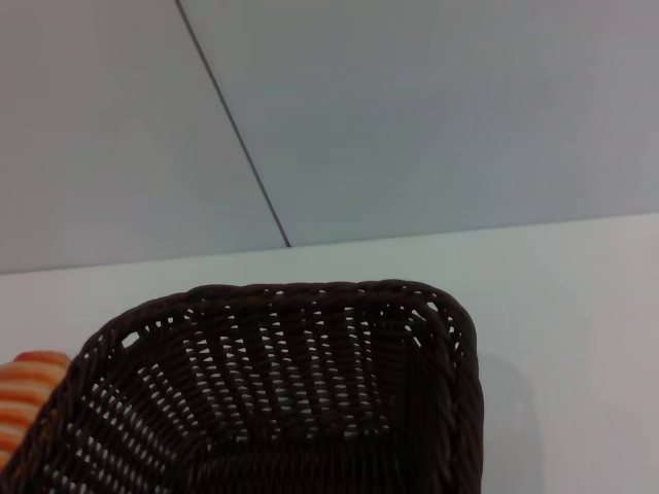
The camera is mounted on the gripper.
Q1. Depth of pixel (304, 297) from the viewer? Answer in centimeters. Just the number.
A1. 37.5

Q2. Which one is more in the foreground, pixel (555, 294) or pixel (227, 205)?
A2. pixel (555, 294)

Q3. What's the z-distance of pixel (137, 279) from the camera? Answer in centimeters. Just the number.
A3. 58.4

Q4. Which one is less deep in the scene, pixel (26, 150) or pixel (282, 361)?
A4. pixel (282, 361)

